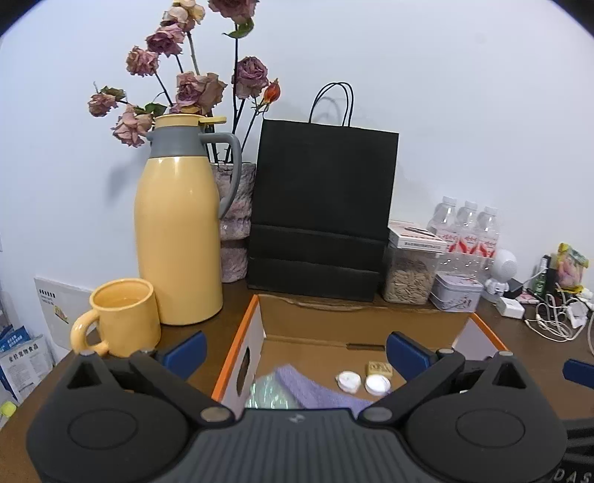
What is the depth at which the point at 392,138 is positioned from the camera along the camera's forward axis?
0.425 metres

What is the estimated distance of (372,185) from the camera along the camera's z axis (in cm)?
46.4

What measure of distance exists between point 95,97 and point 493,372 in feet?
2.130

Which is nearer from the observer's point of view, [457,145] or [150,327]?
[150,327]

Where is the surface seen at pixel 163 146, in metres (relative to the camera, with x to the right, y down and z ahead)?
(-0.189, -0.171, 0.328)

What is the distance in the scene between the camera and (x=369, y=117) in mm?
520

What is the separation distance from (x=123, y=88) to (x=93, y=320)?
633mm

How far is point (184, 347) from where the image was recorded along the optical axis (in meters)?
0.115

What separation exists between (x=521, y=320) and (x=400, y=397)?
648 millimetres

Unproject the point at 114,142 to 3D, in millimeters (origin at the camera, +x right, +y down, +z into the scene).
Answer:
(-493, -338, 564)

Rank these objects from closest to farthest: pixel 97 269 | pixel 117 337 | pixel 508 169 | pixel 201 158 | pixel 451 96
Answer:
pixel 117 337 → pixel 201 158 → pixel 451 96 → pixel 508 169 → pixel 97 269

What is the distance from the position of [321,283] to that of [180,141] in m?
0.356

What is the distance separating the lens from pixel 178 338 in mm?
366

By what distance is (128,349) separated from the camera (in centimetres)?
30.3

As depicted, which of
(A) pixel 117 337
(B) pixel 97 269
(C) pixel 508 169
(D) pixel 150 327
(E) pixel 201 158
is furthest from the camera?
(B) pixel 97 269

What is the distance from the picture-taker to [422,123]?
511 millimetres

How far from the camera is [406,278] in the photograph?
0.513m

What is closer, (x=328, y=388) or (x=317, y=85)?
(x=328, y=388)

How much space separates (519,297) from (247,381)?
72.6 cm

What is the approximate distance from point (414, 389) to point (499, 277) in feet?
2.248

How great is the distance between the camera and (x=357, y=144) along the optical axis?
446mm

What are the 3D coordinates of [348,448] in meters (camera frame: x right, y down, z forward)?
(0.010, 0.038, 0.048)

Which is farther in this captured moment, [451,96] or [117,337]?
[451,96]
